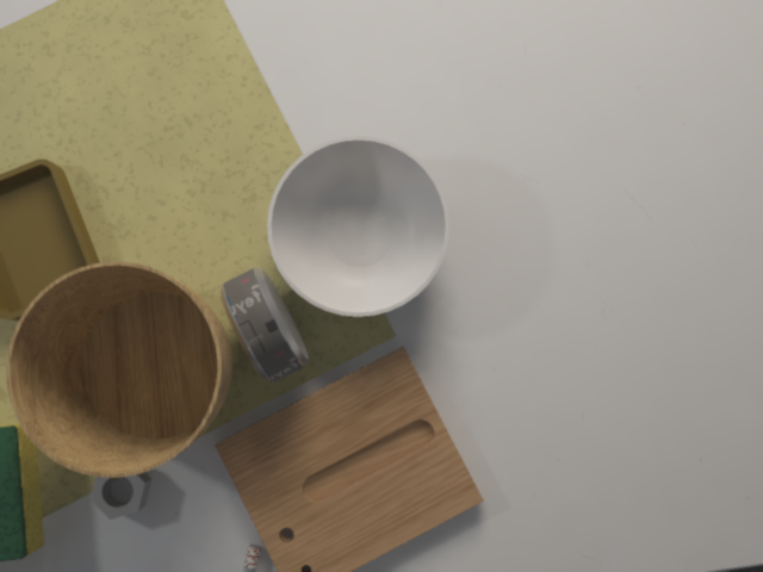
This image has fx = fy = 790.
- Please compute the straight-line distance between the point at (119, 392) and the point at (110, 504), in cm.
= 9
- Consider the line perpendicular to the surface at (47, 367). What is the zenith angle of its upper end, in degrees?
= 83
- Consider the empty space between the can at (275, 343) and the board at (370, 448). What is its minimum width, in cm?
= 3
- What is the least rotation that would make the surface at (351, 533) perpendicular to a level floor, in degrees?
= 90
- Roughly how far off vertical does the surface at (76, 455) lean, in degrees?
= 3
